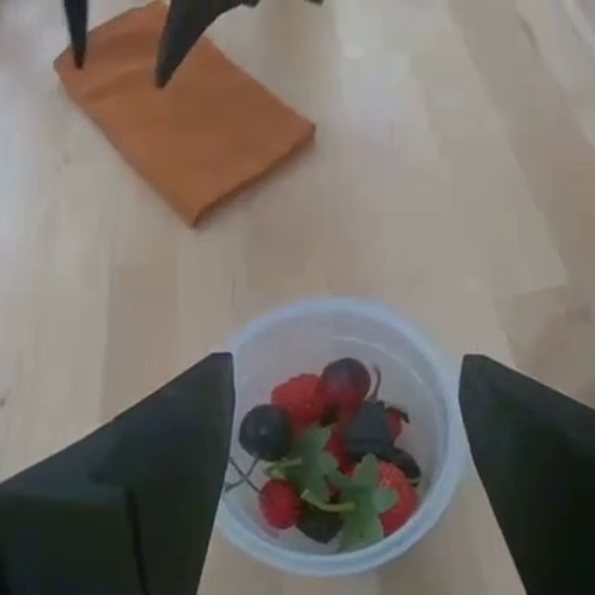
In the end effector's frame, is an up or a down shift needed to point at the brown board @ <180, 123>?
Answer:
In the tool frame, pointing straight at the brown board @ <180, 123> requires the gripper to move up.
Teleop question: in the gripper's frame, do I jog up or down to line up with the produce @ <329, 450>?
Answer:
For pointing at the produce @ <329, 450>, the required vertical shift in gripper coordinates is down.
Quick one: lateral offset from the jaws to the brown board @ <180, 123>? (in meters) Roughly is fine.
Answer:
0.11 m left to line up with the brown board @ <180, 123>.
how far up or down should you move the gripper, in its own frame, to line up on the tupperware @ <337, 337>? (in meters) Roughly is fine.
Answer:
The up/down move of the end effector in its own frame that lines it up with the tupperware @ <337, 337> is 0.04 m down.
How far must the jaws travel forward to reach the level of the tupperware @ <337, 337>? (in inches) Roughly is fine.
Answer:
The tupperware @ <337, 337> is 5 in ahead.
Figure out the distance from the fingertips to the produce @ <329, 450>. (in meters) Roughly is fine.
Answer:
roughly 0.14 m
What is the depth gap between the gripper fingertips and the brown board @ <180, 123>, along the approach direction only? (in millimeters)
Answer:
Roughly 333 mm ahead of the tips.
